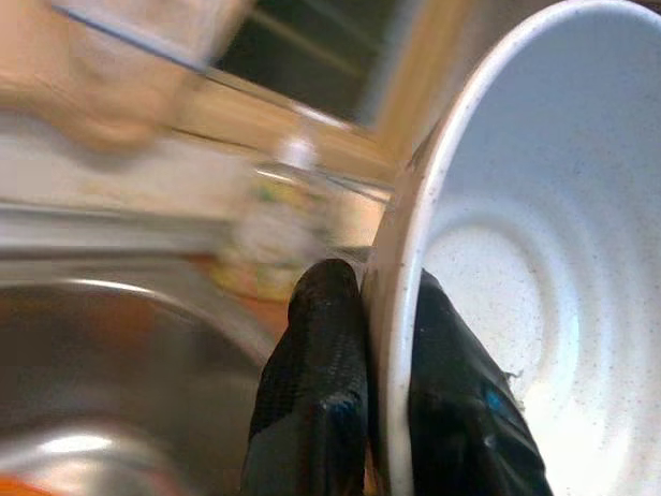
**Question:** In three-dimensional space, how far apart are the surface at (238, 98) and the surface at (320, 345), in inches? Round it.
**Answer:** 19 inches

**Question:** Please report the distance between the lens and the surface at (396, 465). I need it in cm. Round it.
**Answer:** 6 centimeters

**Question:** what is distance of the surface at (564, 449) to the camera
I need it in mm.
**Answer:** 148 millimeters

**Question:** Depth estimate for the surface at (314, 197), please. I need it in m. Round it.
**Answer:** 0.40 meters

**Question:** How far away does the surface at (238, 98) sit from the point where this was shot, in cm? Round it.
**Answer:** 49 centimeters

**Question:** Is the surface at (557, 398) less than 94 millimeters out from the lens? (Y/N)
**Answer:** N

